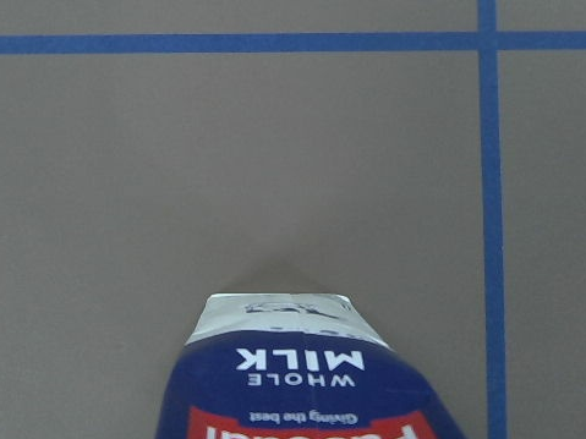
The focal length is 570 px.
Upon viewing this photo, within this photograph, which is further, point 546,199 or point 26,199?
point 546,199

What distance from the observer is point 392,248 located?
308mm

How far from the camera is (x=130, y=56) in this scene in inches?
11.62

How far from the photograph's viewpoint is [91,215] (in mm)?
295

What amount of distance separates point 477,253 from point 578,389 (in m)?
0.09

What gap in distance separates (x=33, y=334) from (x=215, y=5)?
0.653 feet

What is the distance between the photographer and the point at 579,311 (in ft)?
1.04

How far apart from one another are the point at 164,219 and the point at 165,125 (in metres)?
0.05

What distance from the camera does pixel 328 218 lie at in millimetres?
305

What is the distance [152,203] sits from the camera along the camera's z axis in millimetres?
298

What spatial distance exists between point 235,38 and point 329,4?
5.4 centimetres

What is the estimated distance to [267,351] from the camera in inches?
7.25

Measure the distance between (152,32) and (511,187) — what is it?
210 millimetres

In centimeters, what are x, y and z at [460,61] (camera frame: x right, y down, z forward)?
(9.0, -8.5, 30.9)

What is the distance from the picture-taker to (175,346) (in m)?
0.30

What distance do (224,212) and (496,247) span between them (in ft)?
0.48

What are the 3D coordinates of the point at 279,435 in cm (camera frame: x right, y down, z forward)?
(-0.4, 5.8, 15.4)

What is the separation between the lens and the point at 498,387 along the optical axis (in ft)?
1.03

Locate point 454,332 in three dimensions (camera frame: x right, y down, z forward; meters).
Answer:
(0.086, 0.060, 0.311)

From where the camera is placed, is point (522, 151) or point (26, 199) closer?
point (26, 199)
